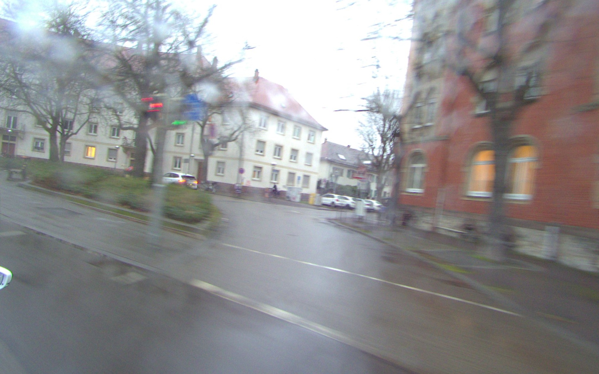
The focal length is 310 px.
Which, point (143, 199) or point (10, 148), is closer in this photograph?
point (143, 199)

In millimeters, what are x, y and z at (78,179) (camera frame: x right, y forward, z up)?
(-8770, 12125, 586)

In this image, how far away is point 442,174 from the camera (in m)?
17.2

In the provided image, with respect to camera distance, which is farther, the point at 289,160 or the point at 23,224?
the point at 289,160

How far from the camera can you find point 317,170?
44005 mm

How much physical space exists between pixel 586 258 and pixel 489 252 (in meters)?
3.10

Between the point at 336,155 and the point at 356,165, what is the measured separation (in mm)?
4734

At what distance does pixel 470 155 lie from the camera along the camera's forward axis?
15658 mm

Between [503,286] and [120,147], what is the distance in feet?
149

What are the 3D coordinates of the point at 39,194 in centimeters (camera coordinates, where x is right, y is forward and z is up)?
(-953, 1121, 2)

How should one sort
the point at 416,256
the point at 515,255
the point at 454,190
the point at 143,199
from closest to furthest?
1. the point at 416,256
2. the point at 143,199
3. the point at 515,255
4. the point at 454,190

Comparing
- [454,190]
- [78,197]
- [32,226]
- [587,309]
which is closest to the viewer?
[587,309]

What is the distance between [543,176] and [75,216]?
635 inches

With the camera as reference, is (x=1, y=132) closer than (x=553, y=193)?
No

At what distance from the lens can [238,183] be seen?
36.2 meters

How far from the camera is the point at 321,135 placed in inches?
1727

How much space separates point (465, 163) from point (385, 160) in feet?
116

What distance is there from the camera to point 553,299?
6.07m

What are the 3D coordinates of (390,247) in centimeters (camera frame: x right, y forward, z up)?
(308, 1063, -173)

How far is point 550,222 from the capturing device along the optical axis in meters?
11.3

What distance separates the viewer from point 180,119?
21.7 ft

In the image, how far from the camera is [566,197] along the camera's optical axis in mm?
10671

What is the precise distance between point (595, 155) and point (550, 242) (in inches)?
123
